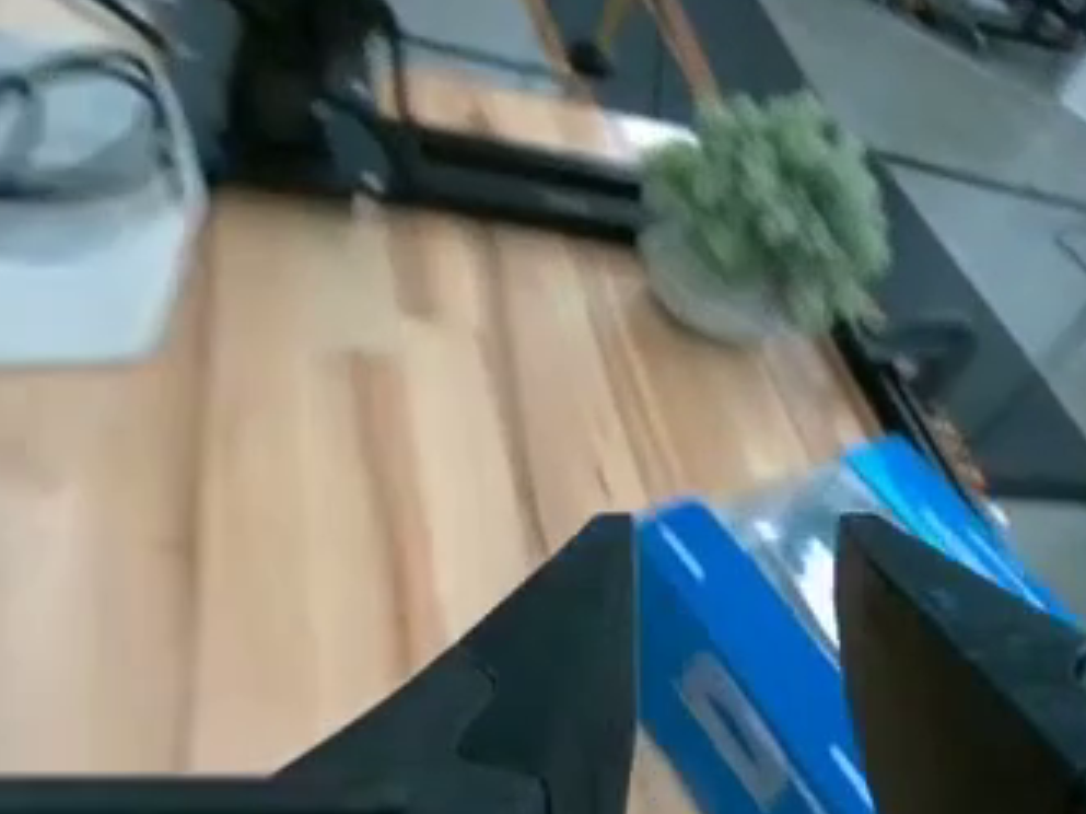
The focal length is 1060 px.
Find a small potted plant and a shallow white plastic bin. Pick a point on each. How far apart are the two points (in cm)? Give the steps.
Small potted plant: pixel (769, 231), depth ~ 57.0 cm
Shallow white plastic bin: pixel (4, 283), depth ~ 40.2 cm
Difference across the image ~ 31.3 cm
Depth difference = 57.0 - 40.2 = 16.8 cm
Distance = sqrt(difference across the image**2 + depth difference**2) = sqrt(31.3**2 + 16.8**2) = 35.5 cm
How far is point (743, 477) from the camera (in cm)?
57.4
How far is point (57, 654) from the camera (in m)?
0.363
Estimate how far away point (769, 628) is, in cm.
40.6
